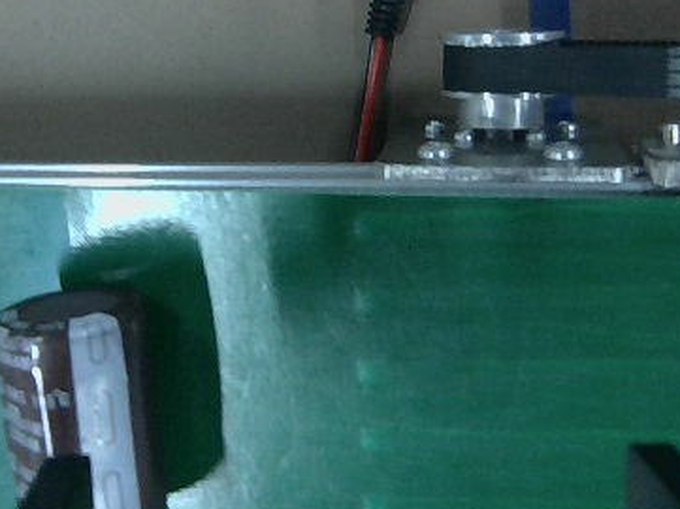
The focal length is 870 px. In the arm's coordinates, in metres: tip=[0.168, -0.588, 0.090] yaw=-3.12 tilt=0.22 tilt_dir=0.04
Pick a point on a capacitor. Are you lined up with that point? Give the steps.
Capacitor: at (78, 419)
Going straight down, the gripper lands at: (369, 420)
Error right in the picture ≈ -0.060 m
Error up in the picture ≈ 0.000 m
Picture right, in the arm's axes = (cos(yaw), sin(yaw)) = (cos(-3.12), sin(-3.12)) = (-1.000, -0.022)
Picture up, in the arm's axes = (-sin(yaw), cos(yaw)) = (0.022, -1.000)
Move = error right * picture right + error up * picture up = -0.060 * (-1.000, -0.022) + 0.000 * (0.022, -1.000) = (0.060, 0.001) m
New position = tip + move = (0.168, -0.588) + (0.060, 0.001) = (0.228, -0.587) m
Length of the move = sqrt(0.060^2 + 0.001^2) = 0.060 m
Lined up (within 0.02 m)? 0.060 >= 0.02, so no
